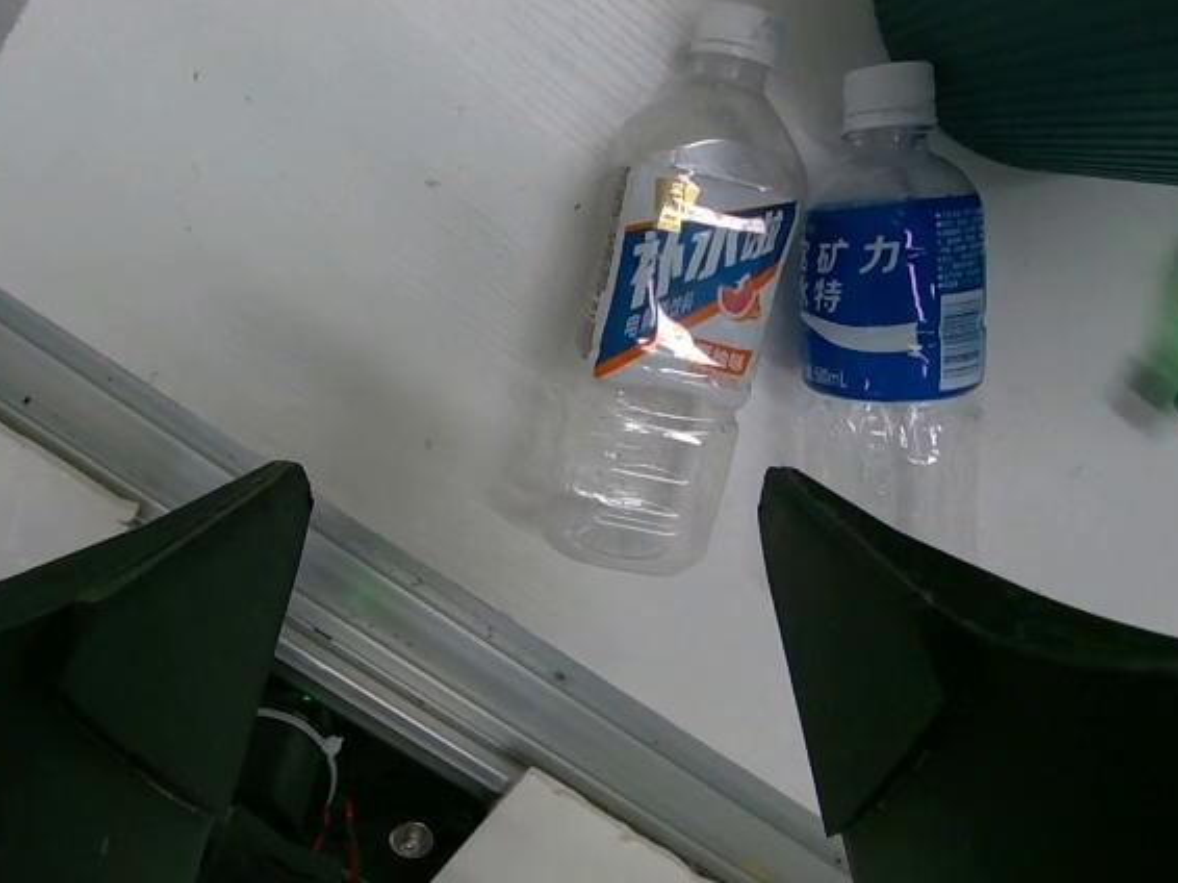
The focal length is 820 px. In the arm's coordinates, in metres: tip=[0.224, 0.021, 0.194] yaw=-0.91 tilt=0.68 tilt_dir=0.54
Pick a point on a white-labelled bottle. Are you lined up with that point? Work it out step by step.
White-labelled bottle: pixel (706, 186)
Where the gripper would land if lowered straight down: (507, 335)
Error right in the image: about 0.062 m
Error up in the image: about 0.056 m
Image right, in the arm's axes = (cos(yaw), sin(yaw)) = (cos(-0.91), sin(-0.91)) = (0.614, -0.790)
Image up, in the arm's axes = (-sin(yaw), cos(yaw)) = (0.790, 0.614)
Move = error right * image right + error up * image up = 0.062 * (0.614, -0.790) + 0.056 * (0.790, 0.614) = (0.082, -0.015) m
Target = tip + move = (0.224, 0.021) + (0.082, -0.015) = (0.306, 0.006) m
Length of the move = sqrt(0.082^2 + (-0.015)^2) = 0.083 m
Lined up (within 0.02 m)? 0.083 >= 0.02, so no
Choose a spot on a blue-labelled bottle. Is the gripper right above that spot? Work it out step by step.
Blue-labelled bottle: pixel (891, 305)
Where the gripper would land if lowered straight down: (507, 335)
Error right in the image: about 0.128 m
Error up in the image: about 0.017 m
Image right, in the arm's axes = (cos(yaw), sin(yaw)) = (cos(-0.91), sin(-0.91)) = (0.614, -0.790)
Image up, in the arm's axes = (-sin(yaw), cos(yaw)) = (0.790, 0.614)
Move = error right * image right + error up * image up = 0.128 * (0.614, -0.790) + 0.017 * (0.790, 0.614) = (0.092, -0.091) m
Target = tip + move = (0.224, 0.021) + (0.092, -0.091) = (0.316, -0.070) m
Length of the move = sqrt(0.092^2 + (-0.091)^2) = 0.129 m
Lined up (within 0.02 m)? 0.129 >= 0.02, so no
